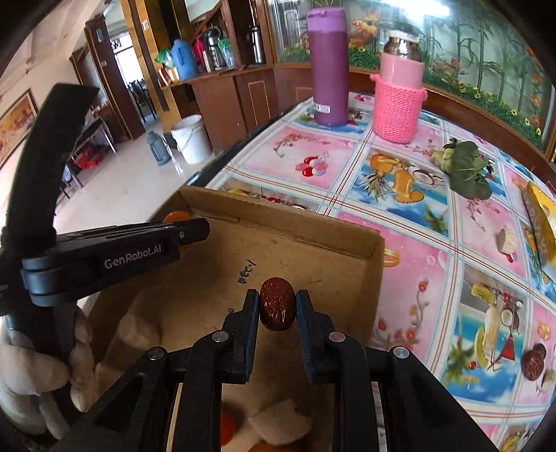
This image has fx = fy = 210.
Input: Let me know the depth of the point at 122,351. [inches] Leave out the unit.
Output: 5.6
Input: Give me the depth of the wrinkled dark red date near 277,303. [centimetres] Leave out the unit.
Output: 11.3
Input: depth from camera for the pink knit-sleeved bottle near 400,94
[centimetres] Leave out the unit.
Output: 21.1
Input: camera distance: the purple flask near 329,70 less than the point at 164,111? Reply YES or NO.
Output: YES.
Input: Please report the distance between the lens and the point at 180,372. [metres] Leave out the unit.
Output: 0.059
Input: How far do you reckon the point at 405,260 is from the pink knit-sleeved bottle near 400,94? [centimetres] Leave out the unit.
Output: 23.6
